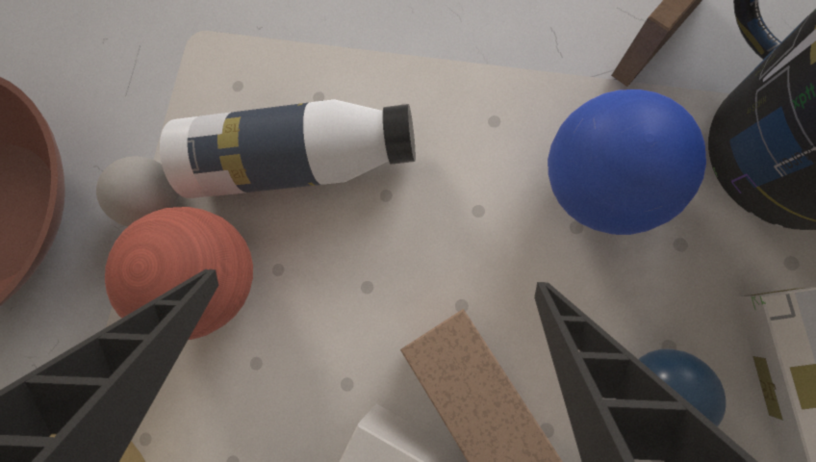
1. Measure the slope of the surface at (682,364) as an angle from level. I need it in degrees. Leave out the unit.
48
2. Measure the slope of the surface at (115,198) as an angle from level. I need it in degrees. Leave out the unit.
24
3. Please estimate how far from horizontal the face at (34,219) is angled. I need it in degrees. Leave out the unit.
0
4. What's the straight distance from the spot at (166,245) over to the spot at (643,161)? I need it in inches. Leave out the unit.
8.0
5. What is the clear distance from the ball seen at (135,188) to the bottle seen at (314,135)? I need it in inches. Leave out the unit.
0.3
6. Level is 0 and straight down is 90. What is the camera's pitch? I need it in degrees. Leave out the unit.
78
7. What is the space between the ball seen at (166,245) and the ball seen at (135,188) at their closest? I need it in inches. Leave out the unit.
0.4
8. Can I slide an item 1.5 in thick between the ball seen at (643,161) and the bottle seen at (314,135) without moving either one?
yes
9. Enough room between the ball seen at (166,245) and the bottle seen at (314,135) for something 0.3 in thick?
yes
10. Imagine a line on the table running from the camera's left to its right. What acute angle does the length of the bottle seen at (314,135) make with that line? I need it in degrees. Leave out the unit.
4
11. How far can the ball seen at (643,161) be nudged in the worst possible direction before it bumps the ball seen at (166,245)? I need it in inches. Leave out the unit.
6.1
